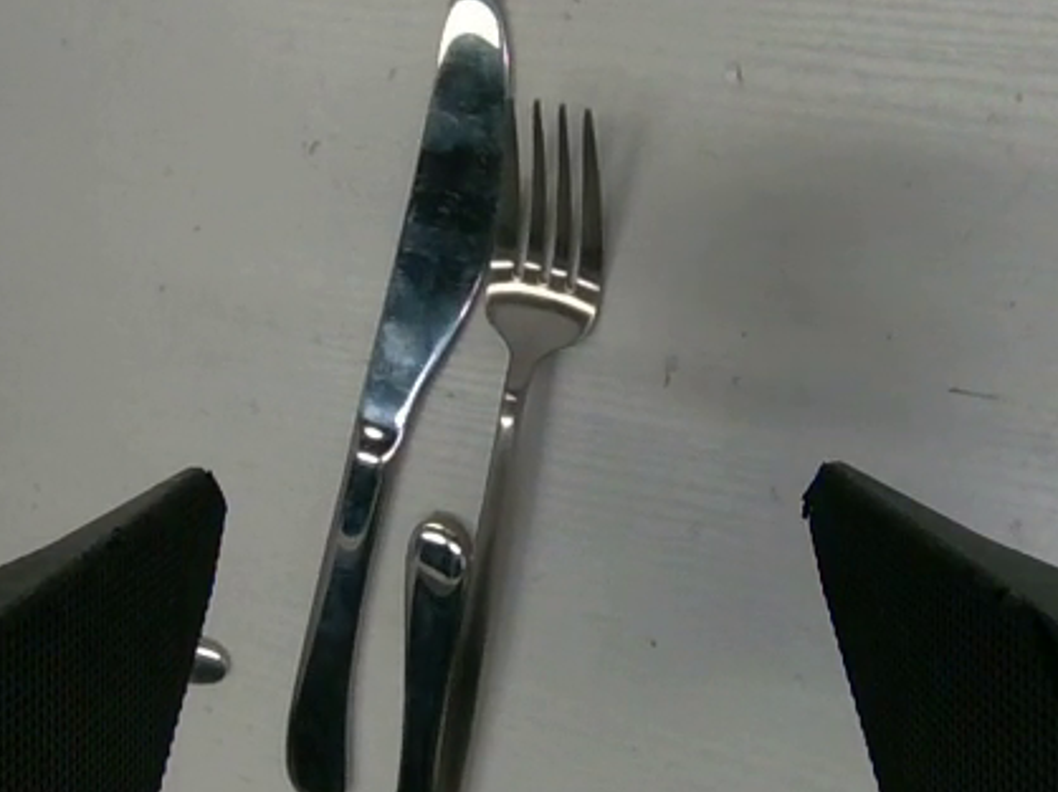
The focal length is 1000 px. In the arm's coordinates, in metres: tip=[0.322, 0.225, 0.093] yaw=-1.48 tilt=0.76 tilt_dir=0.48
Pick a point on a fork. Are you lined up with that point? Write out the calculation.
Fork: pixel (530, 360)
Where the gripper would land if lowered straight down: (644, 361)
Offset right in the picture ~ -0.026 m
Offset up in the picture ~ -0.001 m
Picture right, in the arm's axes = (cos(yaw), sin(yaw)) = (cos(-1.48), sin(-1.48)) = (0.091, -0.996)
Picture up, in the arm's axes = (-sin(yaw), cos(yaw)) = (0.996, 0.091)
Move = offset right * picture right + offset up * picture up = -0.026 * (0.091, -0.996) + (-0.001) * (0.996, 0.091) = (-0.003, 0.026) m
New position = tip + move = (0.322, 0.225) + (-0.003, 0.026) = (0.319, 0.251) m
Distance to move = sqrt((-0.003)**2 + 0.026**2) = 0.026 m
Lined up (within 0.02 m)? 0.026 >= 0.02, so no
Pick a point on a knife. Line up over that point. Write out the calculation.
Knife: pixel (418, 335)
Where the gripper would land if lowered straight down: (644, 361)
Offset right in the picture ~ -0.055 m
Offset up in the picture ~ 0.004 m
Picture right, in the arm's axes = (cos(yaw), sin(yaw)) = (cos(-1.48), sin(-1.48)) = (0.091, -0.996)
Picture up, in the arm's axes = (-sin(yaw), cos(yaw)) = (0.996, 0.091)
Move = offset right * picture right + offset up * picture up = -0.055 * (0.091, -0.996) + 0.004 * (0.996, 0.091) = (-0.001, 0.055) m
New position = tip + move = (0.322, 0.225) + (-0.001, 0.055) = (0.321, 0.280) m
Distance to move = sqrt((-0.001)**2 + 0.055**2) = 0.055 m
Lined up before moving (within 0.02 m)? 0.055 >= 0.02, so no
